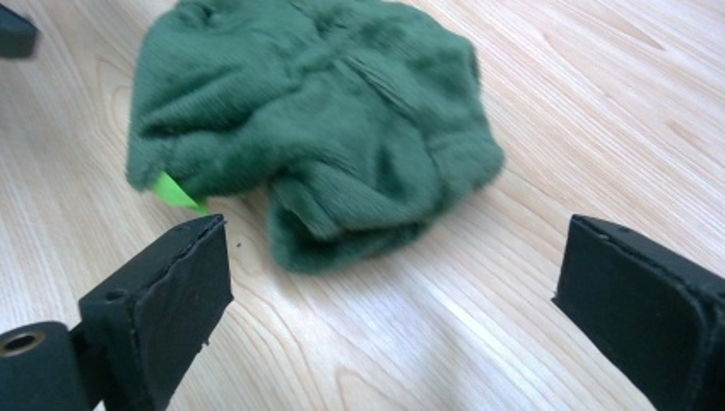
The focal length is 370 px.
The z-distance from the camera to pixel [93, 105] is 20.3 cm.
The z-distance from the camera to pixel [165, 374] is 6.6 cm.
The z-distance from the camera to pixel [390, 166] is 13.5 cm.
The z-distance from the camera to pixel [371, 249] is 14.9 cm.
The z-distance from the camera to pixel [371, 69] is 14.9 cm.
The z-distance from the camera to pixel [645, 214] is 18.1 cm.
